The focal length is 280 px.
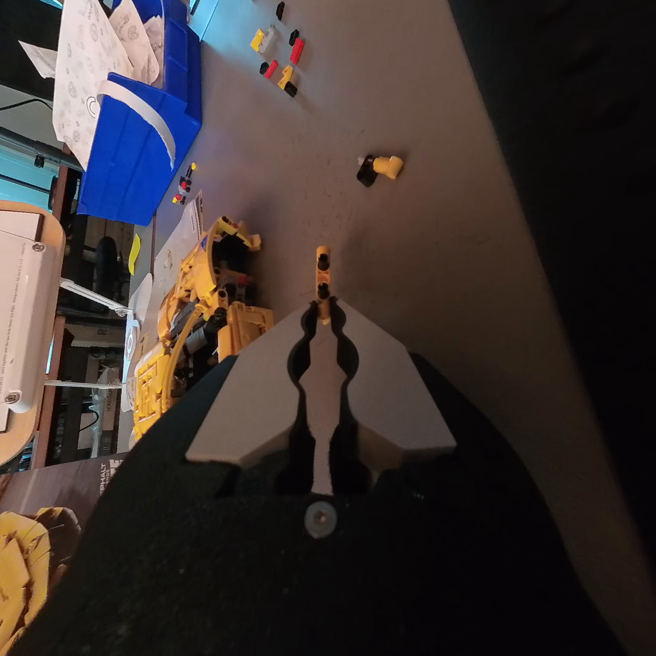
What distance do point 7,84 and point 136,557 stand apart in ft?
4.906

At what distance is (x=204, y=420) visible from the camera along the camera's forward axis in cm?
7.2

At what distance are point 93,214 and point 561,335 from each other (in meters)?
0.660

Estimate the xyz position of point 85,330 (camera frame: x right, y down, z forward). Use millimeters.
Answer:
(-1767, 16, 2003)

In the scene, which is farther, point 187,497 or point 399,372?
point 399,372

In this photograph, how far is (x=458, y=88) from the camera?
0.128m

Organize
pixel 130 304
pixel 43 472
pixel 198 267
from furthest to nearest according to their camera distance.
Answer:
pixel 130 304
pixel 43 472
pixel 198 267

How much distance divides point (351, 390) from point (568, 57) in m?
0.121

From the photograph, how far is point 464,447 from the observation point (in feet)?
0.218

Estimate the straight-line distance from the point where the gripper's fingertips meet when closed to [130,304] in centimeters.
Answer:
56.8

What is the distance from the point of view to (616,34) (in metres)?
0.077

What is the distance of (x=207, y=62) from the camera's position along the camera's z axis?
391 millimetres

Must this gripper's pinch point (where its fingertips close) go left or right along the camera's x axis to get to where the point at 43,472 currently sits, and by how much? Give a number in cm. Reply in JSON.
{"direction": "left", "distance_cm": 35.5}

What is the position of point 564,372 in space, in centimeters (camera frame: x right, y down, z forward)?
(7.9, 1.5, 9.2)

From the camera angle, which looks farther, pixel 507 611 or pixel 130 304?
pixel 130 304

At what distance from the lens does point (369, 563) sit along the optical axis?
0.044m

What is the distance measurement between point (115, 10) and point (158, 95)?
0.620 feet

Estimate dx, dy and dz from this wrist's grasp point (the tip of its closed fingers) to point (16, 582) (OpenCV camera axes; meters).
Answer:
(-0.335, 0.287, 0.143)

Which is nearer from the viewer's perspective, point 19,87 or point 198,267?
point 198,267

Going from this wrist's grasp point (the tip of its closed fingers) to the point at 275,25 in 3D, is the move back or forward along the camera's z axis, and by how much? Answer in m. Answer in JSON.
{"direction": "forward", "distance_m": 0.108}

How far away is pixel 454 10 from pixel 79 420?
81.23 inches

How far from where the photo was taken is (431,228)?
0.427 feet

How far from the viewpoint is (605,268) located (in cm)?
7.6

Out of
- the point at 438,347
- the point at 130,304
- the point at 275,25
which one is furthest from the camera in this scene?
the point at 130,304

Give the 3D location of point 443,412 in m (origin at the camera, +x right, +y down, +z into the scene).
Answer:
(0.031, 0.023, 0.075)

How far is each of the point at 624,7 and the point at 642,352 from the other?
0.095 meters

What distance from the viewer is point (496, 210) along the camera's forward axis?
111mm
